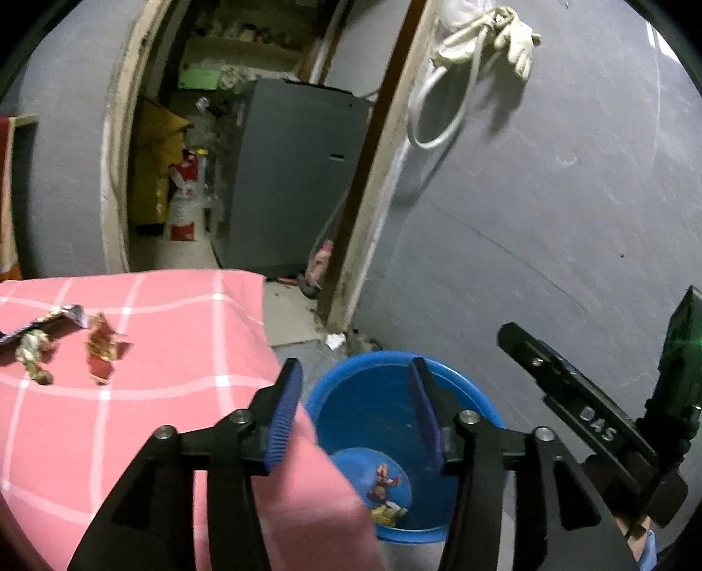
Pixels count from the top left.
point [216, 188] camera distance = 112 cm.
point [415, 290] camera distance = 83 cm.
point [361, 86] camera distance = 99 cm.
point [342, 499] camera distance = 14 cm.
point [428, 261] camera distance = 77 cm.
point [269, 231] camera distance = 102 cm.
